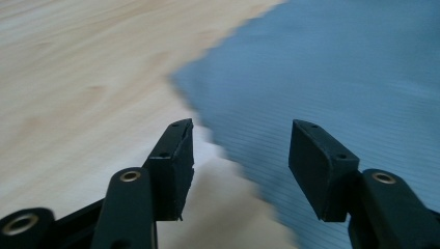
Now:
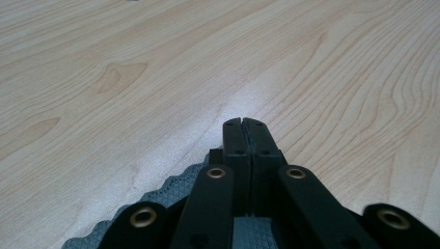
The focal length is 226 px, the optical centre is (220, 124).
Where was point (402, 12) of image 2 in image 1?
out of view
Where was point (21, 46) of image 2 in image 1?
out of view
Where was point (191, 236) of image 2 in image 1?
on the gripper
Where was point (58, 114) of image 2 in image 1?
out of view
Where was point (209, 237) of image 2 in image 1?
on the gripper
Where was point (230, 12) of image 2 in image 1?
out of view
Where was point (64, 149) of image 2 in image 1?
out of view
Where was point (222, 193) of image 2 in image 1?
on the gripper
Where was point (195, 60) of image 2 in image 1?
out of view
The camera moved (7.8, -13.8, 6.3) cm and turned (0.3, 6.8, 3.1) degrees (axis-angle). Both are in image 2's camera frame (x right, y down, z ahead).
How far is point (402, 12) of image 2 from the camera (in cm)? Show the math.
In image 1: out of view, so can't triangulate
Depth ≈ 20.5 cm
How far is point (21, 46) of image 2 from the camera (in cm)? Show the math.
In image 1: out of view, so can't triangulate
Depth ≈ 16.8 cm
